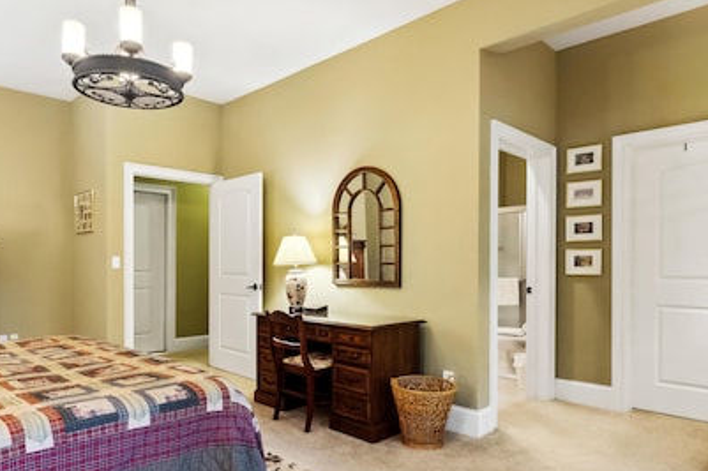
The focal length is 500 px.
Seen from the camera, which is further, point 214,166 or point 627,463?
point 214,166

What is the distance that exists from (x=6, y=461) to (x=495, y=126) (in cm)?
318

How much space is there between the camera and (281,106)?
4747mm

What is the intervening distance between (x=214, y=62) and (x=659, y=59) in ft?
11.2

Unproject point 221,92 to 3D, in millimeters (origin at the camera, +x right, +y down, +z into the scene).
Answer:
(-1338, -1411, 5103)

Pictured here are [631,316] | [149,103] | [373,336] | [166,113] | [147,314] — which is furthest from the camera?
[147,314]

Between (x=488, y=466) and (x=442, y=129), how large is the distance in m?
2.13

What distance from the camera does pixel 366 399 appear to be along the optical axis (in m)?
3.13

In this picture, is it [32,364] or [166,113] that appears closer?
[32,364]

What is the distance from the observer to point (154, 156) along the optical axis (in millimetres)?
4842

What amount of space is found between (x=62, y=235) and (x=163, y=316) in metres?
1.64

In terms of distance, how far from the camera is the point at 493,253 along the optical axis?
3430 mm

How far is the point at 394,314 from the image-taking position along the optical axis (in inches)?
146

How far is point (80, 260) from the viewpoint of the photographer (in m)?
5.02

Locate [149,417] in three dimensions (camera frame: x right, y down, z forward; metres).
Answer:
(-0.69, 0.61, 1.61)

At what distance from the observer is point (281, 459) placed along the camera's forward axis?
2782 millimetres

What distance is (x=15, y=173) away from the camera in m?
4.88

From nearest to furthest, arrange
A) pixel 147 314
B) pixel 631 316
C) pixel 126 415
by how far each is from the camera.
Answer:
pixel 126 415 → pixel 631 316 → pixel 147 314

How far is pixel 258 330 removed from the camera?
3966mm

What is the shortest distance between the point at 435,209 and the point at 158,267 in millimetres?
4174

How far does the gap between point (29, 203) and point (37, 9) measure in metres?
2.28

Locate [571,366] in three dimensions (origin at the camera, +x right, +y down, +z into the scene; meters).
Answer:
(1.74, 1.06, 4.09)
